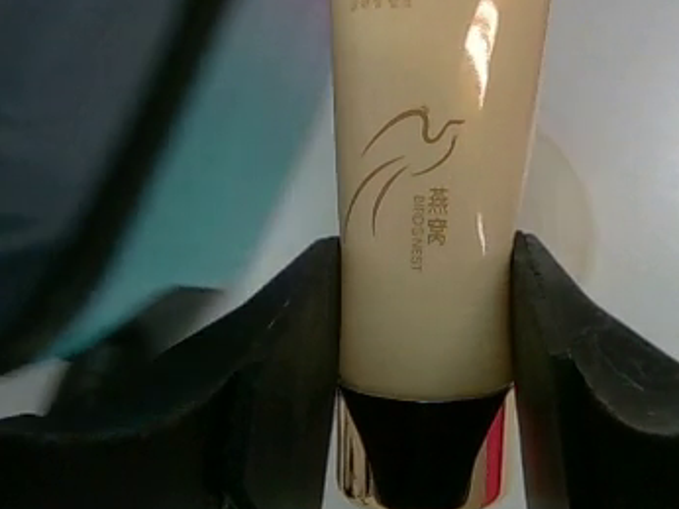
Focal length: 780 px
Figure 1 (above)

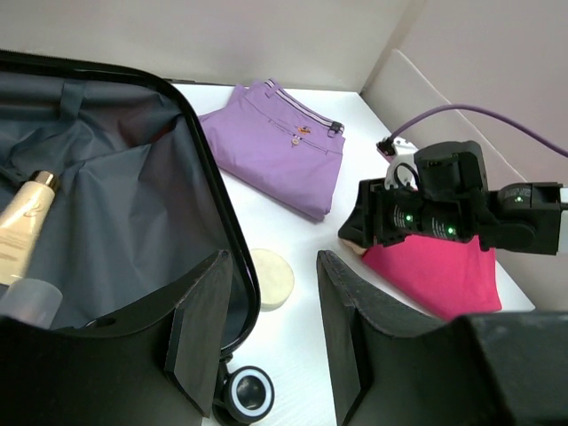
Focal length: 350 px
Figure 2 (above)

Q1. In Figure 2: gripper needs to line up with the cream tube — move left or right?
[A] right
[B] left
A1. B

